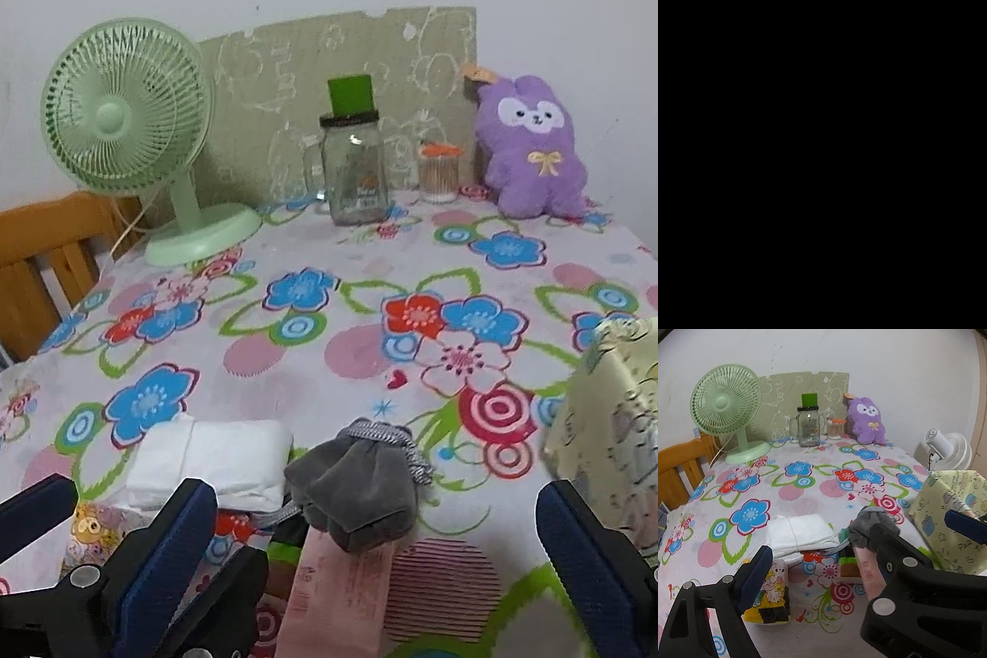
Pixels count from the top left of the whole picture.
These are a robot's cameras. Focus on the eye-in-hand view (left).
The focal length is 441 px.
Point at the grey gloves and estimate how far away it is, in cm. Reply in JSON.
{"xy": [358, 483], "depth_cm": 16.5}
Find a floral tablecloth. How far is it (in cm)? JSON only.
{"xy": [351, 333], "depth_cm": 35.5}
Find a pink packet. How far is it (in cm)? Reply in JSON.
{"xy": [340, 611], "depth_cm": 15.6}
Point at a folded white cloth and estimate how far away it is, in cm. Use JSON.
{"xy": [216, 465], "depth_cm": 21.5}
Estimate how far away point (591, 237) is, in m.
0.461
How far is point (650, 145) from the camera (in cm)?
56.2
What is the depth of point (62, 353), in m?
0.393
